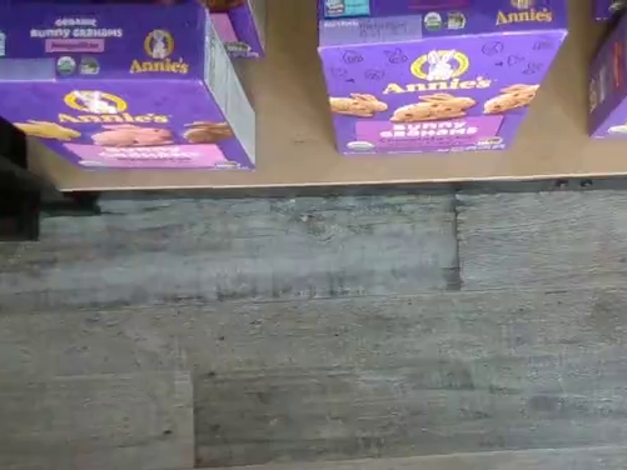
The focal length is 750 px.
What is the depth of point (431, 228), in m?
0.68
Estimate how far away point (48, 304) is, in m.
0.67
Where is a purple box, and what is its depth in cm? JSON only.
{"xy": [429, 75], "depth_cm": 45.9}
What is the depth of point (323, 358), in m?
0.67
